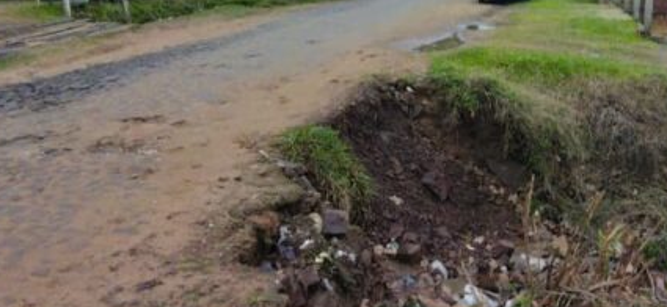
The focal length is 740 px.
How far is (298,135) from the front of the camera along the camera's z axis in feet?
20.9

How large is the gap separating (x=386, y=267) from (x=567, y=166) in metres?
3.33

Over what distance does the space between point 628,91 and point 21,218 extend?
22.5ft

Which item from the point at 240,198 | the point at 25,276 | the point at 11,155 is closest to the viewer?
the point at 25,276

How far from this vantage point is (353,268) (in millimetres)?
4968

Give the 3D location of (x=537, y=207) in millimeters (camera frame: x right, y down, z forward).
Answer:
(2083, 552, 7315)

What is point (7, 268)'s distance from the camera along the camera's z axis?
14.4ft

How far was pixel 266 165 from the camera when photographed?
5.86m

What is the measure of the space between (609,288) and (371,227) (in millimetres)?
1987

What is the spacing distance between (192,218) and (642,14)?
650 inches

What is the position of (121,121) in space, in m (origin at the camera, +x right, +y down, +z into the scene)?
(-1.91, -0.31, 7.29)

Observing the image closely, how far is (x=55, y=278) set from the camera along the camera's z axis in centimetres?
425

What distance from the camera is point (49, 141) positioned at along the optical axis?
672 centimetres

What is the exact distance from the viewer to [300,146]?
20.3ft

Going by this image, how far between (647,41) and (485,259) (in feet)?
30.3

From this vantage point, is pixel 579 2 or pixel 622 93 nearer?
pixel 622 93

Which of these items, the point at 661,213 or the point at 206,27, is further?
the point at 206,27

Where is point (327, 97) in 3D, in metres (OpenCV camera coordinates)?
(-0.03, -0.58, 7.69)

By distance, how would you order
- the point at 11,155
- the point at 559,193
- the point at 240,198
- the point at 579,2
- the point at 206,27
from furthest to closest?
1. the point at 579,2
2. the point at 206,27
3. the point at 559,193
4. the point at 11,155
5. the point at 240,198

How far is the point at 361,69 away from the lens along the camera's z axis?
8974mm

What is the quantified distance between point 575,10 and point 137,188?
1444 centimetres

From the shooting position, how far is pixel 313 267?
460 cm

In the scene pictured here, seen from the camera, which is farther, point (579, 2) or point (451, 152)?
point (579, 2)
